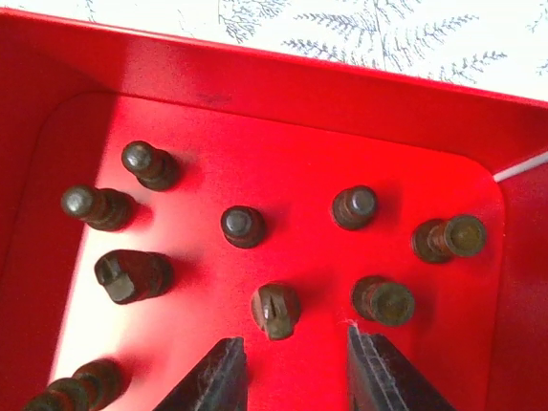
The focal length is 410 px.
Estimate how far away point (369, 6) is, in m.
0.17
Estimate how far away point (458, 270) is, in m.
0.15
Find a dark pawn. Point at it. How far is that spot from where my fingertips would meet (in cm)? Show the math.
Where the fingertips would meet: pixel (305, 359), depth ≈ 9.5 cm
Dark pawn: pixel (150, 162), depth ≈ 13.3 cm
Ahead = object depth - fingertip depth = 13.3 - 9.5 = 3.8 cm
Right of the fingertips ≈ -5.0 cm
Down from the fingertips ≈ -5.0 cm
Distance = √(ahead² + right² + down²) = √(3.8² + (-5.0)² + (-5.0)²) = 8.0 cm
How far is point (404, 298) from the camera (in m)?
0.12
